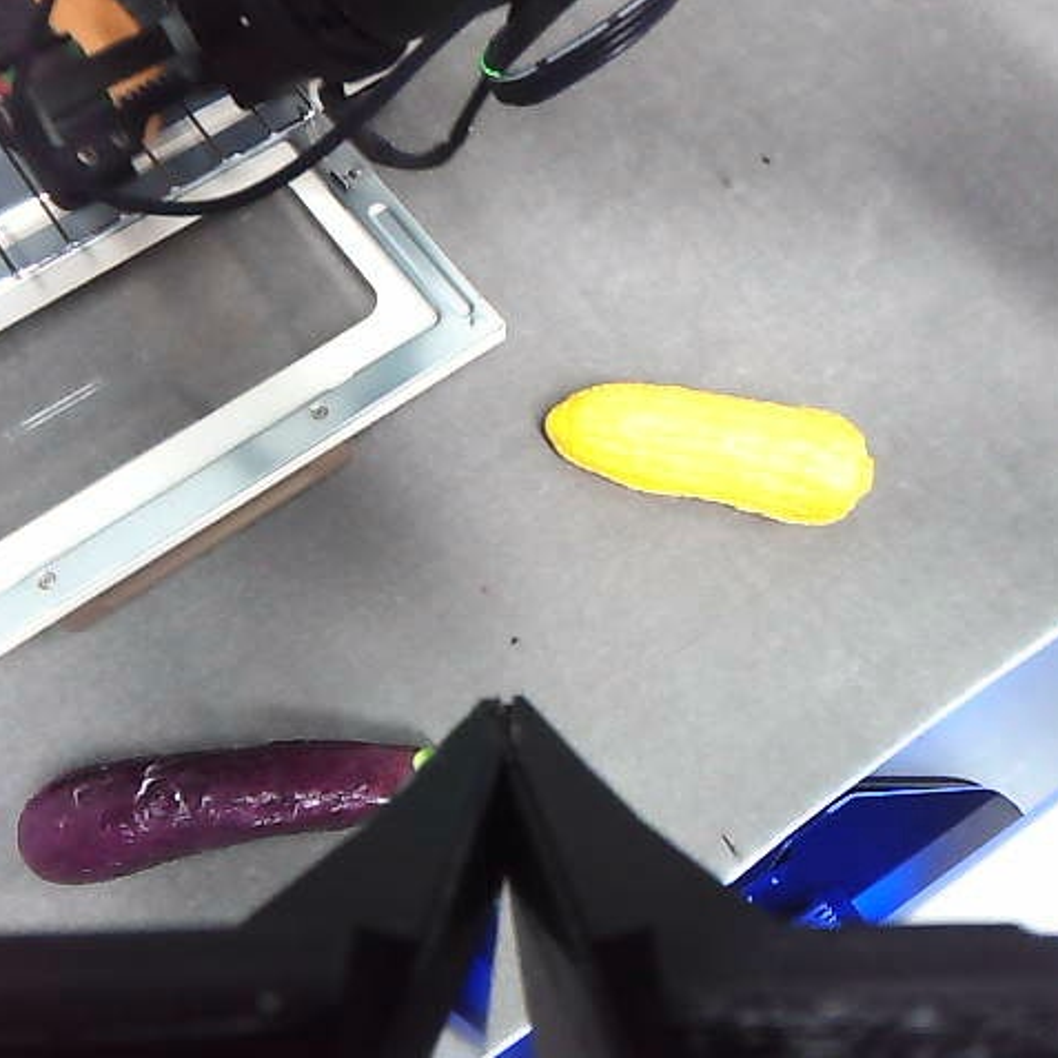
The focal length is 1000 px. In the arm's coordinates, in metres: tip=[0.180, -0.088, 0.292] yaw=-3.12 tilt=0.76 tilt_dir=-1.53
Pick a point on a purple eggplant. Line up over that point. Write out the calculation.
Purple eggplant: pixel (209, 804)
Going straight down, the gripper lands at: (527, 900)
Error right in the image ≈ -0.113 m
Error up in the image ≈ 0.031 m
Image right, in the arm's axes = (cos(yaw), sin(yaw)) = (cos(-3.12), sin(-3.12)) = (-1.000, -0.022)
Image up, in the arm's axes = (-sin(yaw), cos(yaw)) = (0.022, -1.000)
Move = error right * image right + error up * image up = -0.113 * (-1.000, -0.022) + 0.031 * (0.022, -1.000) = (0.114, -0.029) m
Goal = tip + move = (0.180, -0.088) + (0.114, -0.029) = (0.294, -0.117) m
Length of the move = sqrt(0.114^2 + (-0.029)^2) = 0.118 m
Already lined up (within 0.02 m)? 0.118 >= 0.02, so no
